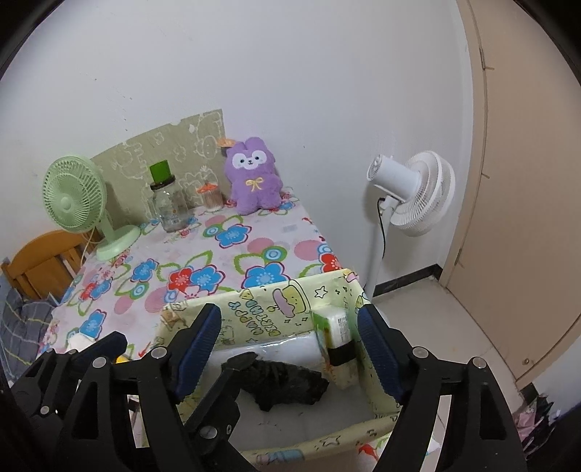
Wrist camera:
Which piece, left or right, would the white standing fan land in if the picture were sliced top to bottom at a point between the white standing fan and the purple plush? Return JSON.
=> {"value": "right"}
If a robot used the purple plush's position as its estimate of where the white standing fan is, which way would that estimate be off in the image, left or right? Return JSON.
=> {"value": "left"}
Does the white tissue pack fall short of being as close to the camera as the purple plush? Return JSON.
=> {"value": "no"}
